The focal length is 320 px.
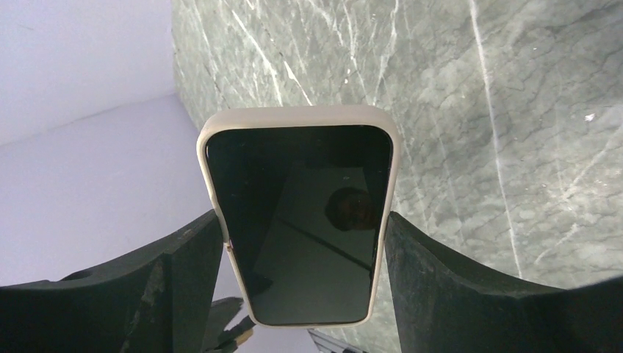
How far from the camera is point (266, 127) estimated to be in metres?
0.109

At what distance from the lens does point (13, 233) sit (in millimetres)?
646

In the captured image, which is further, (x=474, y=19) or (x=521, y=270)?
(x=521, y=270)

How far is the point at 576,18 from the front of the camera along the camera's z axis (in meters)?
0.146

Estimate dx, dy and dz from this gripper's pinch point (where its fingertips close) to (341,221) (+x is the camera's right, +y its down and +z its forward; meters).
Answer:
(0.016, 0.001, -0.012)

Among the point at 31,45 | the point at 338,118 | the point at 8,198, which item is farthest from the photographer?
the point at 8,198

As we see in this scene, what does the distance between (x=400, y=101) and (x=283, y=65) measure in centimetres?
16.4

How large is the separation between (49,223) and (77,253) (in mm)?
87

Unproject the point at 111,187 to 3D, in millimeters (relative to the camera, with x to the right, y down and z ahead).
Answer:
(-478, 30, 734)

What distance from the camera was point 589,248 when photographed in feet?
0.612

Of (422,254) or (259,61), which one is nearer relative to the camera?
(422,254)

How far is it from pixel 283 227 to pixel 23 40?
0.594 m

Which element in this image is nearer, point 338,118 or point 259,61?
point 338,118

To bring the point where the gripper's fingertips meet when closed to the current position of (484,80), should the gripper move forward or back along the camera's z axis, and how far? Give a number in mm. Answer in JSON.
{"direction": "forward", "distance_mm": 42}

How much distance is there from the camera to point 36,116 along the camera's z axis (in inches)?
25.64

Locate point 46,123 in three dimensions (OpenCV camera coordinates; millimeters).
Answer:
(-592, -112, 689)

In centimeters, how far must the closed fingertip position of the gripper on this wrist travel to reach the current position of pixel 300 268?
2.9

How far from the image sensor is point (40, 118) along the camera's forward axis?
2.165 ft

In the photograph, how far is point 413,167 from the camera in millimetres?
271

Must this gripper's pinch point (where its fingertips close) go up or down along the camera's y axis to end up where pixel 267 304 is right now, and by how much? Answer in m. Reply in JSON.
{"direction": "down", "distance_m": 0.053}

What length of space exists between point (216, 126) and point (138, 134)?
0.798 metres

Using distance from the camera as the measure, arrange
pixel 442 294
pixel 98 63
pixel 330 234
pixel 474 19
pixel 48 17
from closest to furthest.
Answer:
1. pixel 442 294
2. pixel 330 234
3. pixel 474 19
4. pixel 48 17
5. pixel 98 63

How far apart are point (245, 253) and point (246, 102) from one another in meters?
0.373

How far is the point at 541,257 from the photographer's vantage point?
0.700ft

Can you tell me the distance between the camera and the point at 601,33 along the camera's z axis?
0.142 metres

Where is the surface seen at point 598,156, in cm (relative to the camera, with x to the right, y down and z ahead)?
(14.5, -1.0, 16.3)

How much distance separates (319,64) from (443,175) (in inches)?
6.15
